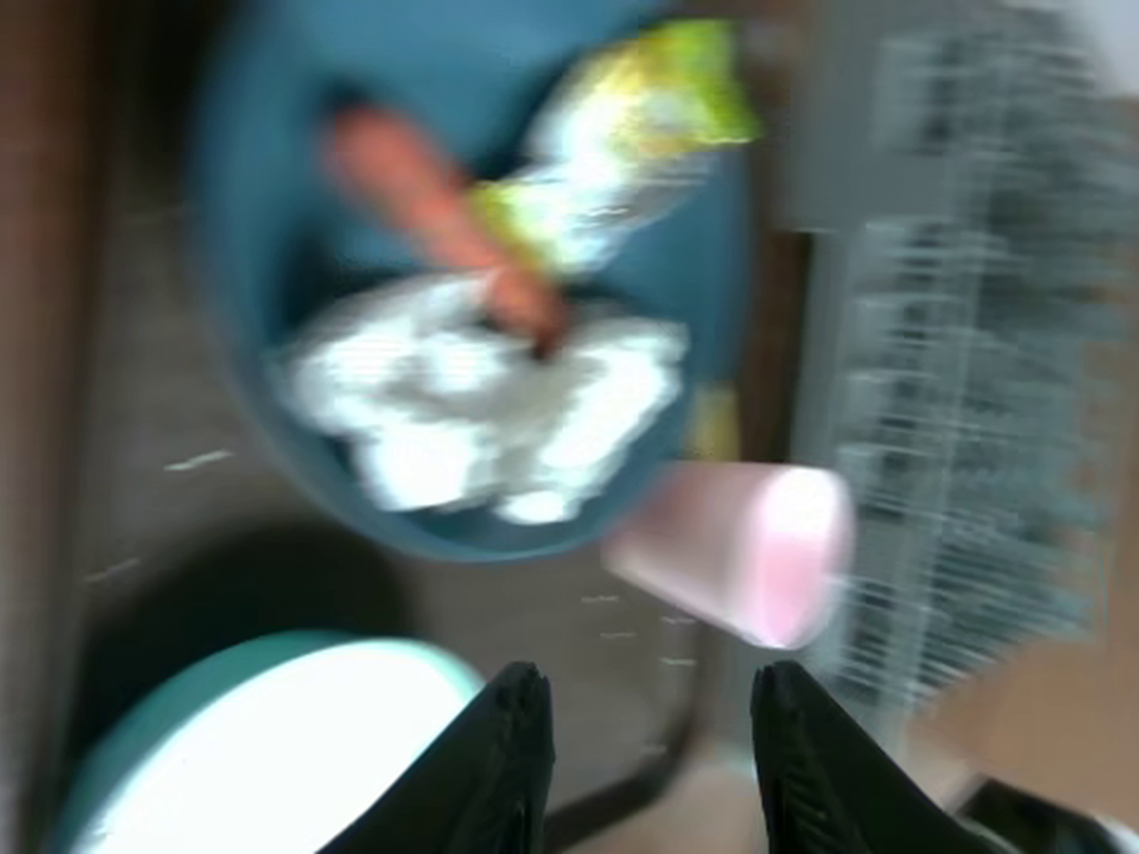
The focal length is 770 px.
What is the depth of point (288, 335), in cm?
22.1
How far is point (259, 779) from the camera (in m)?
0.209
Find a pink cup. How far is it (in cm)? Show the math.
Pixel: (736, 544)
Opposite edges: (699, 615), (771, 465)
Size in pixels = √((771 − 699)² + (615 − 465)²) = 166 px
Actual size ≈ 6.8 cm
Depth = focal length × actual size ÷ size in pixels = 770 × 6.8 ÷ 166 = 31.5 cm
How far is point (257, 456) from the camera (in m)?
0.231
